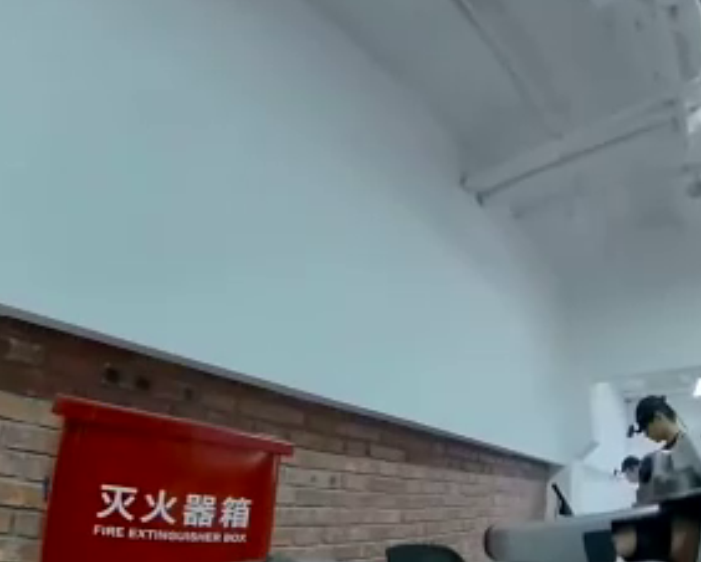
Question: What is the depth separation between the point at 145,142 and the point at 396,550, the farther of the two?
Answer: It's 17.6 centimetres deeper.

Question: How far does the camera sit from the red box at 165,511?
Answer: 37.4 centimetres from the camera.

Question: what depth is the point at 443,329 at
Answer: Looks like 159.6 centimetres.

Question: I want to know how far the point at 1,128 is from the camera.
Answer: Close to 56.8 centimetres.

